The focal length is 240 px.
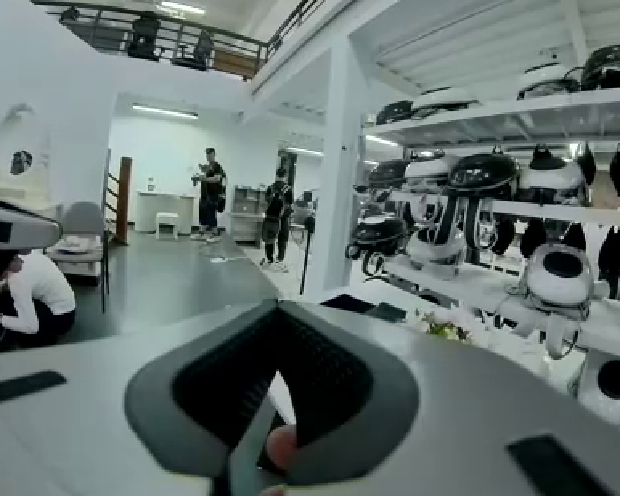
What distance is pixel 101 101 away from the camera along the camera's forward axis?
1462mm

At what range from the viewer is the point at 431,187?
1195 mm

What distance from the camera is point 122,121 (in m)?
3.35

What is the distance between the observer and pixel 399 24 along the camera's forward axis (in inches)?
47.89

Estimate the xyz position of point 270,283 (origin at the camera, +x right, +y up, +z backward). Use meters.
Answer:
(-0.467, -0.435, -2.976)

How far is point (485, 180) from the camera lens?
92.7 cm

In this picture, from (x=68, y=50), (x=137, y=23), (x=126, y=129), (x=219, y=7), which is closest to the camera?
(x=68, y=50)

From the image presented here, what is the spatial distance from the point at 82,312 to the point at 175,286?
3.219ft

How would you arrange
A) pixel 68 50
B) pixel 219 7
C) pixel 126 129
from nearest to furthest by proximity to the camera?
pixel 68 50
pixel 126 129
pixel 219 7

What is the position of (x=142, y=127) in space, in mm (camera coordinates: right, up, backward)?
(-3194, 2158, -3571)

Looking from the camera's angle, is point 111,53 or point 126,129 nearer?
point 111,53

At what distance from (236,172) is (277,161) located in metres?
1.00

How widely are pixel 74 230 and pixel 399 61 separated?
11.642 ft

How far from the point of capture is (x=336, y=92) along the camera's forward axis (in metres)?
1.58

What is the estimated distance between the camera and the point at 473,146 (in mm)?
1453

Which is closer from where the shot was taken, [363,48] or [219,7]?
[363,48]

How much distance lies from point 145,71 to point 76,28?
156.2 cm

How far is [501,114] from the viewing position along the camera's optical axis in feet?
2.71

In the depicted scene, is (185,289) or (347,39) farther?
(185,289)

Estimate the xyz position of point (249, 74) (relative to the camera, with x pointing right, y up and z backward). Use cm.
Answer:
(-100.0, 294.7, -338.9)

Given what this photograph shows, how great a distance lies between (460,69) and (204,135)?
4446mm

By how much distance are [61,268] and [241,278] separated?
6.296 ft

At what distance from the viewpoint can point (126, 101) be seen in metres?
3.25
